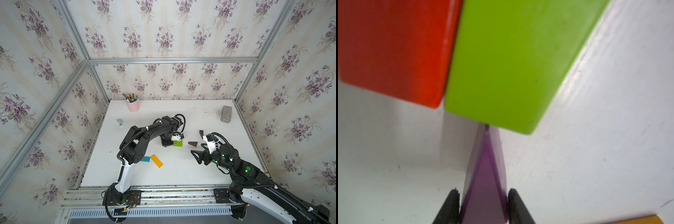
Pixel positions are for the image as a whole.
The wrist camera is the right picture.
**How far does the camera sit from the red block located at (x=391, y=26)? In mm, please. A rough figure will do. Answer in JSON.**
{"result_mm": 40}

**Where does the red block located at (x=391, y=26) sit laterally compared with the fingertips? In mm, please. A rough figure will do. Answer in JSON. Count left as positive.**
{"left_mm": 22}

